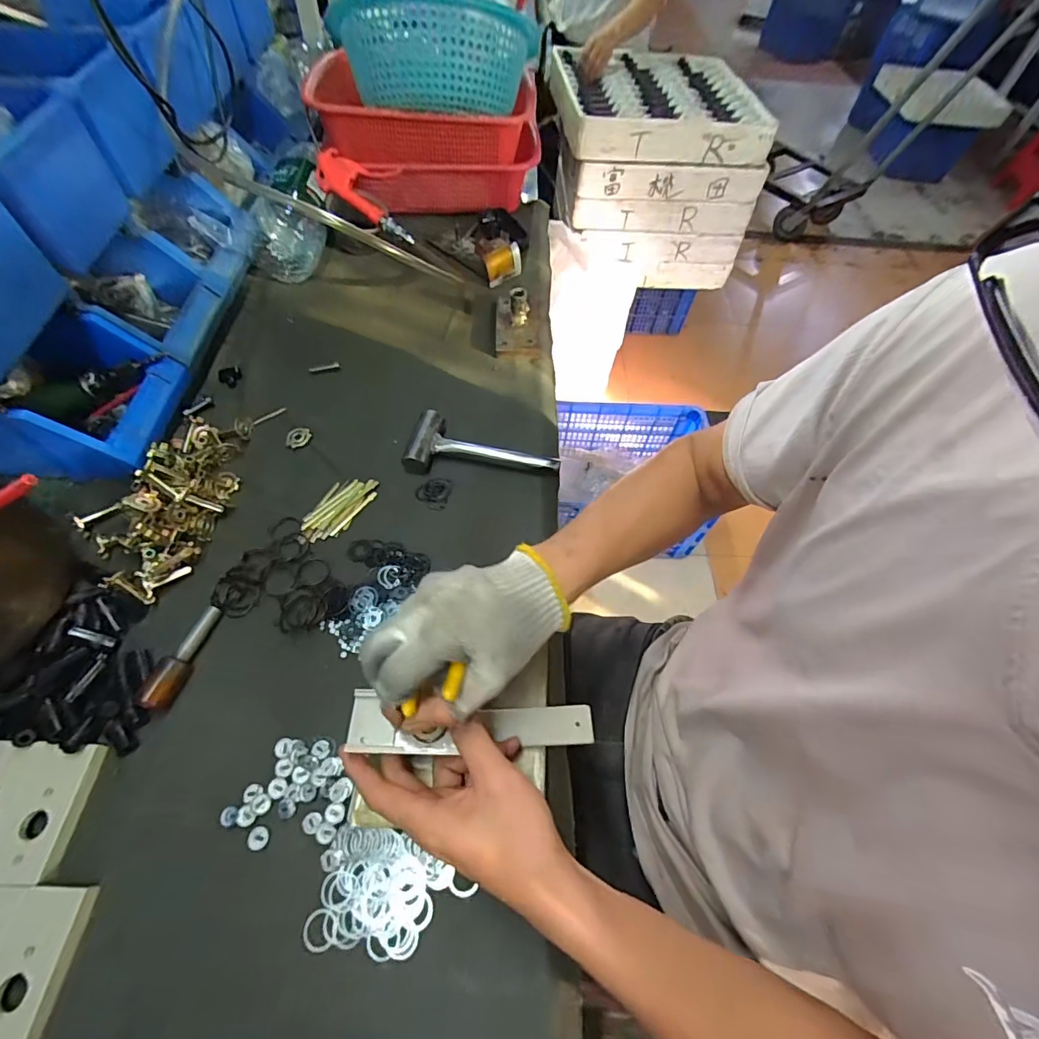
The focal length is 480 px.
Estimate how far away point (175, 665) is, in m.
0.422
